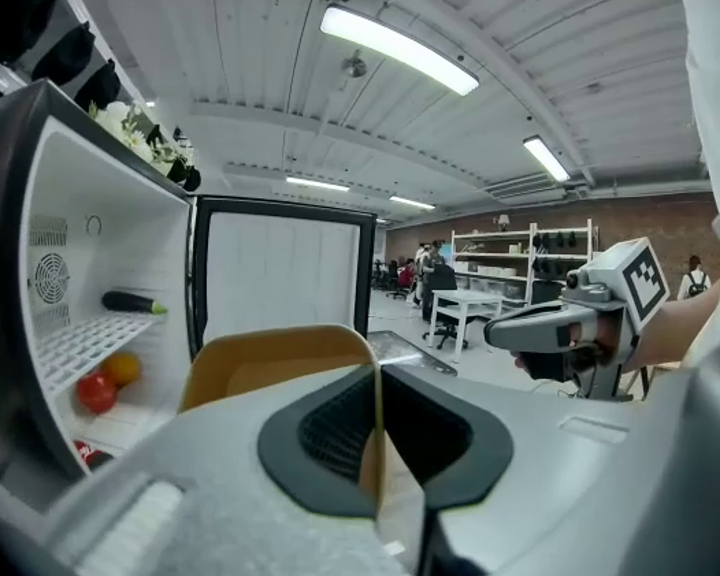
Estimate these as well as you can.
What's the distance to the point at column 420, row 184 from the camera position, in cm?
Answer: 401.3
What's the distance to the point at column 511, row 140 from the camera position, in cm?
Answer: 196.3
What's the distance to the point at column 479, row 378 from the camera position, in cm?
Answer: 191.4
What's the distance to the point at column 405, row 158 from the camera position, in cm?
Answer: 282.0
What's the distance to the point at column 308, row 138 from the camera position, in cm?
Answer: 266.4
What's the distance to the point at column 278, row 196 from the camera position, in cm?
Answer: 445.9
